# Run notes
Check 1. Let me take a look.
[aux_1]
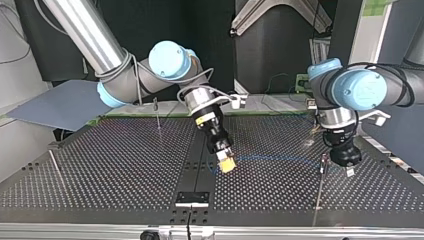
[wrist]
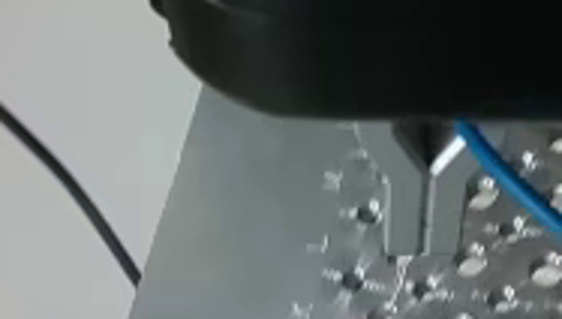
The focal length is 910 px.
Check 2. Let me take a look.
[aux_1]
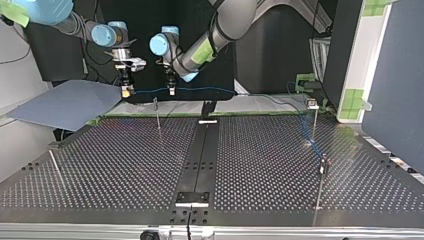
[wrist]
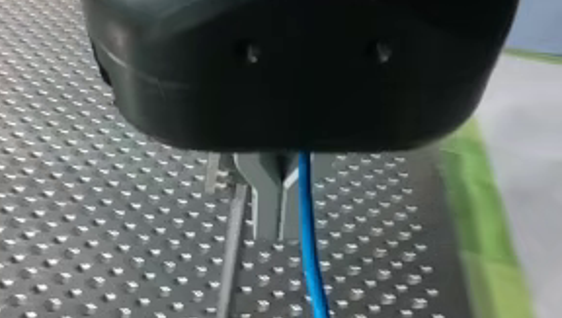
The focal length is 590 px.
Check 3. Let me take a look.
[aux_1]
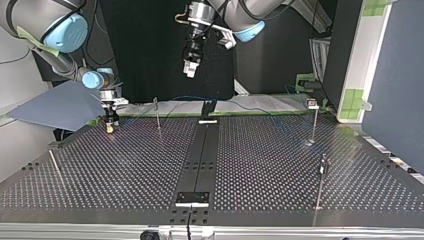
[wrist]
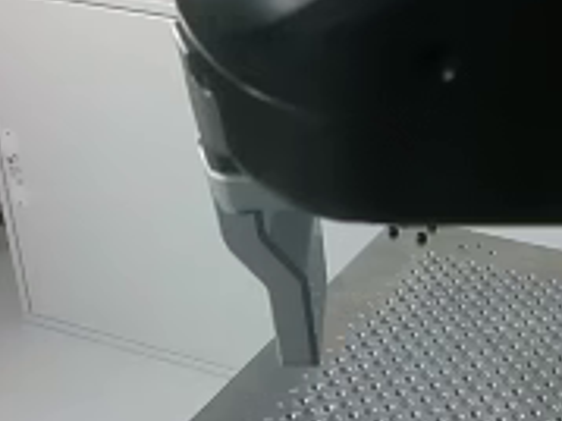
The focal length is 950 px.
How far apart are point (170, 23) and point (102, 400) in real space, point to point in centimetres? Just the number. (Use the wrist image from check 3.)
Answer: 72.0
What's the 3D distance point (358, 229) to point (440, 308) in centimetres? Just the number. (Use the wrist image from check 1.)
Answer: 3.2
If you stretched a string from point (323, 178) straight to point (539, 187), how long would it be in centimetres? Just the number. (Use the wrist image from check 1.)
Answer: 6.1
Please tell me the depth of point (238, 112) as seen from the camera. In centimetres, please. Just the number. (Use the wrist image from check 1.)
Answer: 28.2
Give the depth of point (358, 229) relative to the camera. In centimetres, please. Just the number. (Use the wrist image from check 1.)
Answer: 25.3
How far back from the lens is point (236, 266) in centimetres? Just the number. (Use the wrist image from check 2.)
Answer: 29.9
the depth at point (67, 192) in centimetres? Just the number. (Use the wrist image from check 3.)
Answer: 186.6
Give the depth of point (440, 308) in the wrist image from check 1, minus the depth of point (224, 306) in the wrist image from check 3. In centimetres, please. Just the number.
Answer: -156.7
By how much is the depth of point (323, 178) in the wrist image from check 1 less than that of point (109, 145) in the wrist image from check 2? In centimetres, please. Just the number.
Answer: 18.7
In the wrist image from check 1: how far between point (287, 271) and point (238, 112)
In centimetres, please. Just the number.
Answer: 5.6
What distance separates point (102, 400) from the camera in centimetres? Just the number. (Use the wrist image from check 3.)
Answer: 184.6
